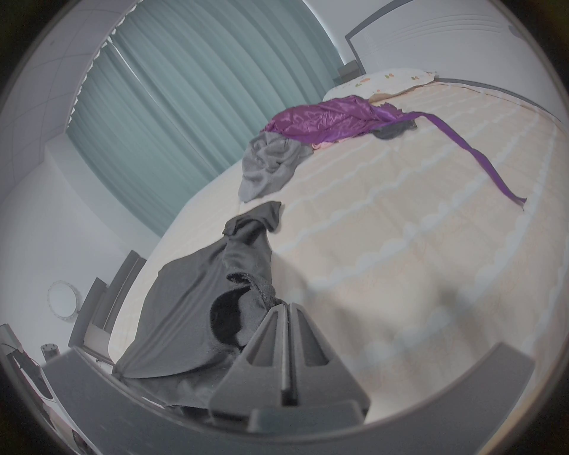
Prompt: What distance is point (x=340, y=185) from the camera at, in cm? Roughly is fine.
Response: Around 24 centimeters

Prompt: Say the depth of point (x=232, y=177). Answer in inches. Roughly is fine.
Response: Around 31 inches

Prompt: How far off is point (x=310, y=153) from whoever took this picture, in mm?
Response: Around 391 millimeters

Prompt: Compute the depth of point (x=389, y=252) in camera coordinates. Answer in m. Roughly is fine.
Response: Around 0.13 meters

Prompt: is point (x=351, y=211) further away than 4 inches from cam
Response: Yes

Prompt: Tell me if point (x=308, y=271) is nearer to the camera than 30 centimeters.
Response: Yes

